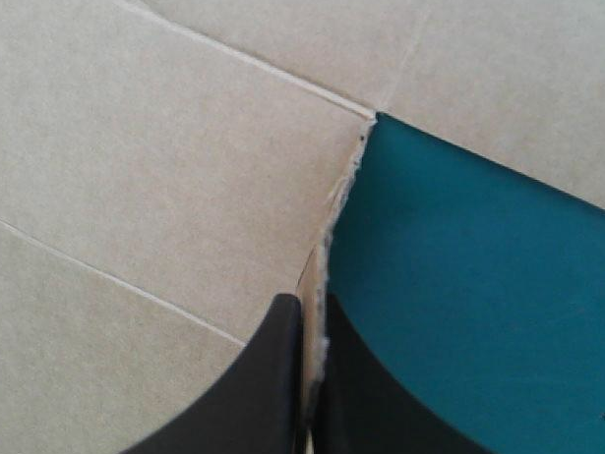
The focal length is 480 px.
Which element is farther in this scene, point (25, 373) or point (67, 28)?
point (25, 373)

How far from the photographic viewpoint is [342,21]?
0.410 ft

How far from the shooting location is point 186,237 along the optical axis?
0.173m

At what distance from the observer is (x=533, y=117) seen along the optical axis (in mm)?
122

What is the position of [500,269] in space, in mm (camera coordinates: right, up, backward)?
(57, -12, -143)

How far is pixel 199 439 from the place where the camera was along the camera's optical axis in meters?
0.064

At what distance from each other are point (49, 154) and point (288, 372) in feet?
0.446

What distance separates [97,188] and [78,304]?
0.194ft

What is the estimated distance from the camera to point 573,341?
147 mm

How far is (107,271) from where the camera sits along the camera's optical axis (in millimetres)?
192

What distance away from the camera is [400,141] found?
135 millimetres

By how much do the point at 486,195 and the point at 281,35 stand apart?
0.071m

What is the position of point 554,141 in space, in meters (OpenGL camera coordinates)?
(0.063, 0.022, -0.123)

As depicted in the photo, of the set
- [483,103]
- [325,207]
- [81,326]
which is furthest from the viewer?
[81,326]

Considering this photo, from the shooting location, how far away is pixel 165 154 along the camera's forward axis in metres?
0.160

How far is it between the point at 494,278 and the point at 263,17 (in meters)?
0.100

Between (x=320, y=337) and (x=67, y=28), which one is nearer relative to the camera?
(x=320, y=337)
